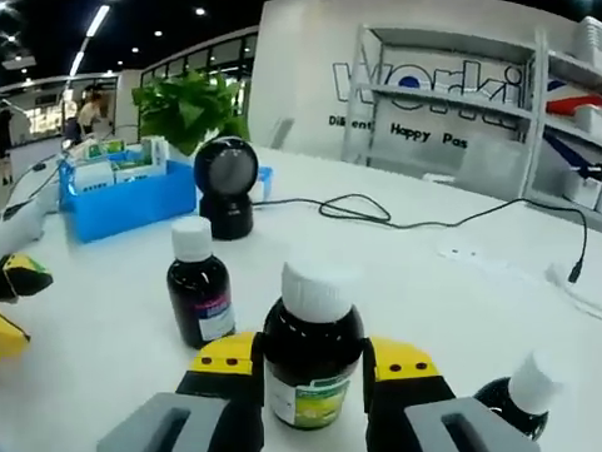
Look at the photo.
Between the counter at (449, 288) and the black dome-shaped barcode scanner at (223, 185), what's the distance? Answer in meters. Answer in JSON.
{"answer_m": 0.315}
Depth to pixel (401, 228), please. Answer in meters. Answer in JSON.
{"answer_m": 0.436}
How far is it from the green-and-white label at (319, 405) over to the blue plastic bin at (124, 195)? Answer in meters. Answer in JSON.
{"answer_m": 0.382}
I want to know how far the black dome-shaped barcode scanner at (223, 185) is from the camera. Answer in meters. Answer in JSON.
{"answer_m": 0.341}
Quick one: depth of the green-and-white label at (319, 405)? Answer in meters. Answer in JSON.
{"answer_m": 0.112}
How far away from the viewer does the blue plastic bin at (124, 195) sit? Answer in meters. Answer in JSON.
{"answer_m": 0.338}
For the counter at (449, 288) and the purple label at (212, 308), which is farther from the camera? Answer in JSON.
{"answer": "counter"}
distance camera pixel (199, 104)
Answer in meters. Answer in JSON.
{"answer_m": 0.605}
